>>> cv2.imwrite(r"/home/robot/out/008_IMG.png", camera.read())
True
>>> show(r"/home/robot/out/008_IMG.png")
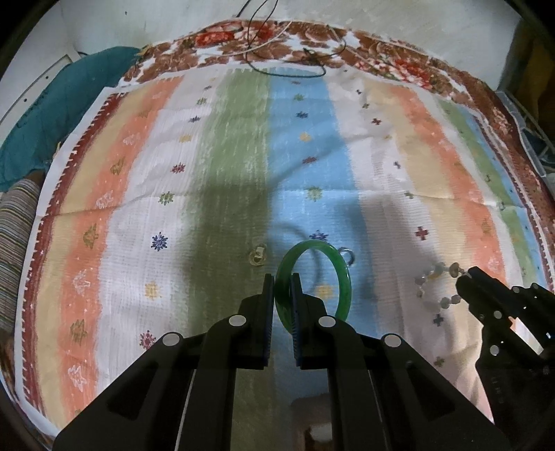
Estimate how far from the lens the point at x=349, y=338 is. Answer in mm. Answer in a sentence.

The camera is separated from the point at x=349, y=338 by 68 mm.

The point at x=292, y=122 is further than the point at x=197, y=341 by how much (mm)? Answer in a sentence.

Depth-wise, the point at x=292, y=122 exceeds the point at x=197, y=341 by 250 mm.

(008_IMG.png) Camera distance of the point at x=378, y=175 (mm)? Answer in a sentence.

The distance between the lens and the point at x=378, y=175 is 274 mm.

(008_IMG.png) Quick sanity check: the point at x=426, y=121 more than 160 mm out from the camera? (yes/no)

yes

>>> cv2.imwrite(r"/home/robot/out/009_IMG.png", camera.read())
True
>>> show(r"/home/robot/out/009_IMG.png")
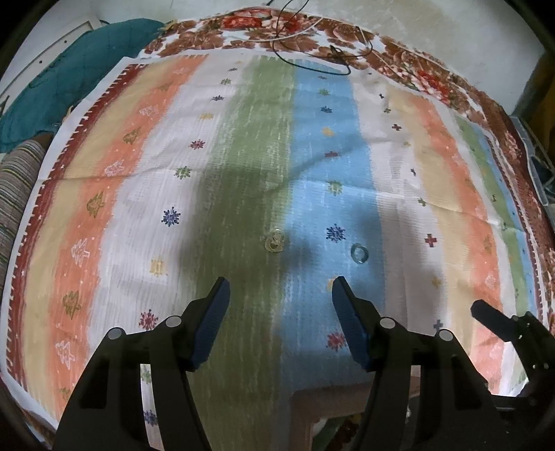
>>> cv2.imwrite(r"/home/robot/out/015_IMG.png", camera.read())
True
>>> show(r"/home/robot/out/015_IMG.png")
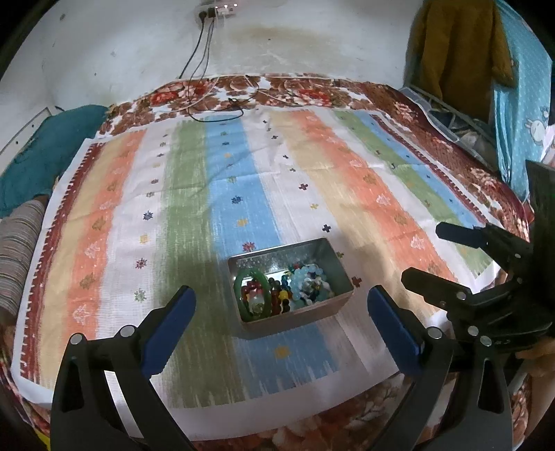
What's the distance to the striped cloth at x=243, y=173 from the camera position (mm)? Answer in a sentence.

Looking through the camera, the striped cloth at x=243, y=173 is about 461 mm away.

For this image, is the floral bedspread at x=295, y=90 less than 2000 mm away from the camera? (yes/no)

yes

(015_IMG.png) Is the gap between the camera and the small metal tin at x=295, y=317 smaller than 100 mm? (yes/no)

no

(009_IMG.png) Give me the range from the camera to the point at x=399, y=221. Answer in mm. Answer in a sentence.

The point at x=399, y=221 lies at roughly 248 mm from the camera.

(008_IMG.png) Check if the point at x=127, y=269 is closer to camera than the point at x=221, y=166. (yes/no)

yes

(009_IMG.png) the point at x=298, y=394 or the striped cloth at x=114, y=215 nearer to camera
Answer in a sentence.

Of the point at x=298, y=394 and the striped cloth at x=114, y=215, the one in front from the camera's view is the point at x=298, y=394.

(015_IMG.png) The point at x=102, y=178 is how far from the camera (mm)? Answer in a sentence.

The photo places the point at x=102, y=178 at a depth of 428 mm.

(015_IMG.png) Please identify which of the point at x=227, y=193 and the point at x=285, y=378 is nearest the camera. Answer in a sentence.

Of the point at x=227, y=193 and the point at x=285, y=378, nearest the camera position is the point at x=285, y=378.

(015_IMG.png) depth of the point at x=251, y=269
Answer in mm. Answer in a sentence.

The point at x=251, y=269 has a depth from the camera of 289 mm.

